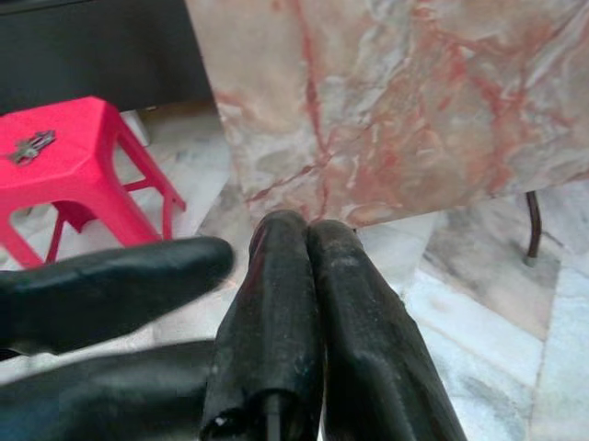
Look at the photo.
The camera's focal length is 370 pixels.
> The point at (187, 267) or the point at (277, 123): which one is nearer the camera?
the point at (187, 267)
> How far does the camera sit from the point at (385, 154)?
approx. 64.6 cm
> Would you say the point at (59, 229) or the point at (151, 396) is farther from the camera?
the point at (59, 229)
